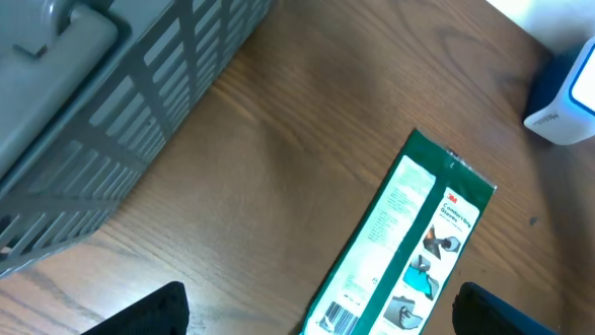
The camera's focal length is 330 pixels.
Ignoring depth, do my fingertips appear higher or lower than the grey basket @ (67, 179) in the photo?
In the photo, the fingertips appear lower than the grey basket @ (67, 179).
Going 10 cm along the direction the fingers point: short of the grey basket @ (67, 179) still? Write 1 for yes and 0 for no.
0
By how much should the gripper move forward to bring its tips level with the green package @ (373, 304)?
About 20.4 cm along the axis.
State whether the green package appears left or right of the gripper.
Right, that's it.
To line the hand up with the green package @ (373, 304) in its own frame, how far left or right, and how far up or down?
It's 5.8 cm right and 21.5 cm down in the gripper's frame.
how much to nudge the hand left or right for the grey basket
Looks like 11.8 cm left.
